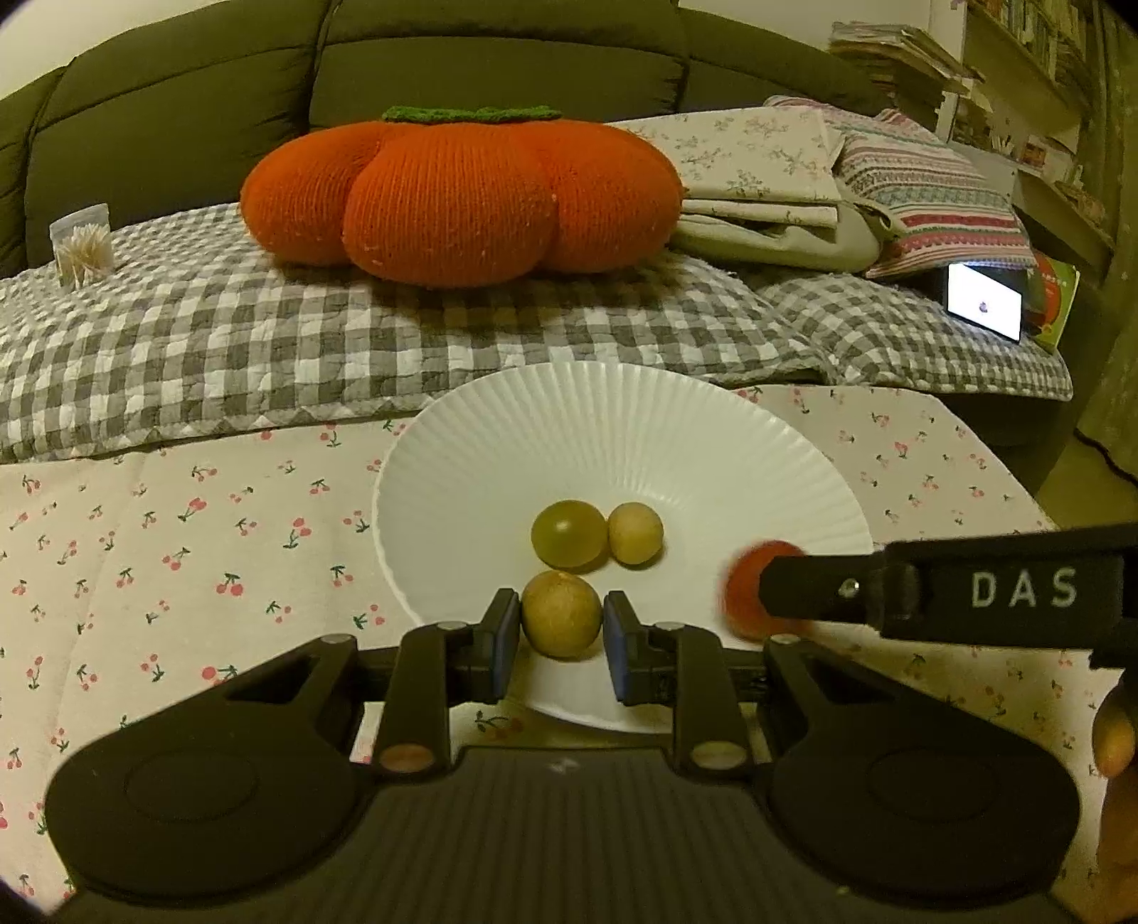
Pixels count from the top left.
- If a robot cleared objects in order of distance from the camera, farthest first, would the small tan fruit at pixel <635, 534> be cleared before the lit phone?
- No
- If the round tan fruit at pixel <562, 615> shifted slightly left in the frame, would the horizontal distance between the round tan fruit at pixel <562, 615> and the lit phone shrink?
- No
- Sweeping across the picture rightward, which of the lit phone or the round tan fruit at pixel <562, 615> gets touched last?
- The lit phone
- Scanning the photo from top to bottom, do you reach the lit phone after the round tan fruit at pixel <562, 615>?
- No
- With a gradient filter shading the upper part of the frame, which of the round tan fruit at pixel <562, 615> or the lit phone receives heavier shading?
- The lit phone
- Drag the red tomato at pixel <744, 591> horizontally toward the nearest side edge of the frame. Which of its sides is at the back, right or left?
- Left
